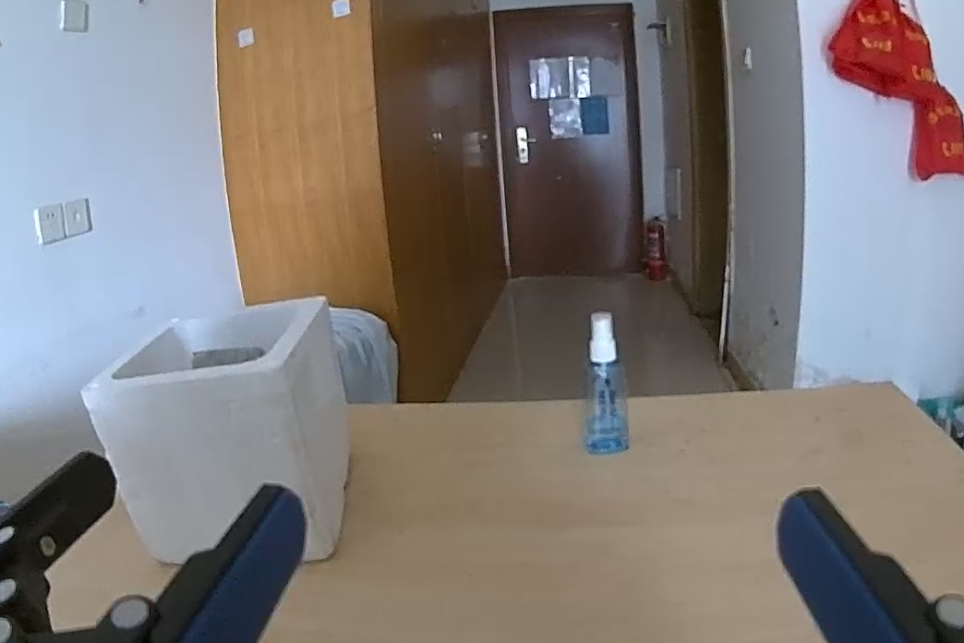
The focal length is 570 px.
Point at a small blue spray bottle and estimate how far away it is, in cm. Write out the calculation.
Pixel: (608, 435)
Endpoints: (606, 311), (606, 454)
Apparent span = 454 − 311 = 143 px
Real span ≈ 13.1 cm
Depth = focal length × real span ÷ apparent span = 570 × 13.1 ÷ 143 = 52.2 cm
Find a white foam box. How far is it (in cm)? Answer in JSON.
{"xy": [193, 440], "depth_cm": 32.4}
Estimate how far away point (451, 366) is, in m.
2.45
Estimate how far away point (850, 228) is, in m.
1.49
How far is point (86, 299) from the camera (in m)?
1.06
